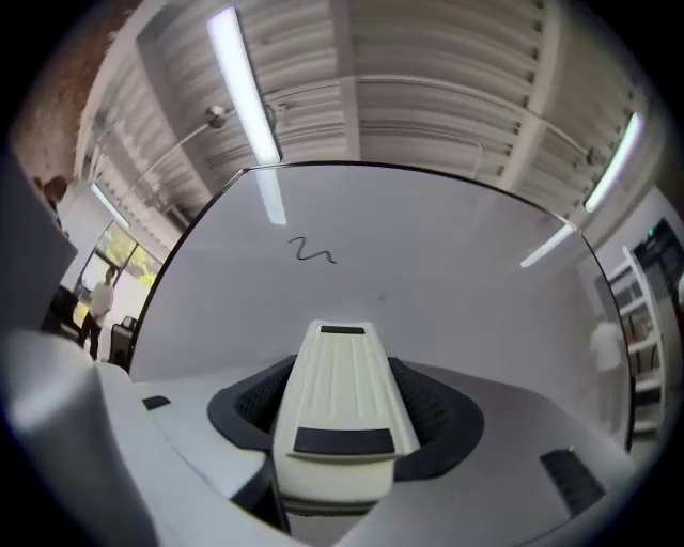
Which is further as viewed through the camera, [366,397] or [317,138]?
[317,138]

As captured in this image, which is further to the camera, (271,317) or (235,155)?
(235,155)

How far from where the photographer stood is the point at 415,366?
0.121 meters

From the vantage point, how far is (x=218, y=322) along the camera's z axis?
14.5 cm

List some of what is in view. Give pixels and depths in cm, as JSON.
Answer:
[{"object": "squiggle", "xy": [313, 252], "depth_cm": 18.6}, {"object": "eraser", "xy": [339, 389], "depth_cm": 6.8}]

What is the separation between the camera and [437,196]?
0.799 ft

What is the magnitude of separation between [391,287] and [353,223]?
0.102 metres

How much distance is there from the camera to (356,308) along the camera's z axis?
0.491 feet

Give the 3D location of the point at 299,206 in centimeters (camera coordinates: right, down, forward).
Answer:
(-6.8, -10.3, 23.6)

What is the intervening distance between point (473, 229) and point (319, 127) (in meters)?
1.438

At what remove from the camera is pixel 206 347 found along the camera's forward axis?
13.1 cm

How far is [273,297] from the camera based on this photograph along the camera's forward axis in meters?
0.159

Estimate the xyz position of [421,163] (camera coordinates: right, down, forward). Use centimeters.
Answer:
(72.6, -101.3, 124.5)

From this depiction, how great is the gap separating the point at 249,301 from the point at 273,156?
122.6 cm

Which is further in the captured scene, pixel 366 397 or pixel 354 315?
pixel 354 315

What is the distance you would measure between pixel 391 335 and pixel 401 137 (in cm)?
157.3

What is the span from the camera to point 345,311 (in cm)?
14.8

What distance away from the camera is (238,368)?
122 millimetres
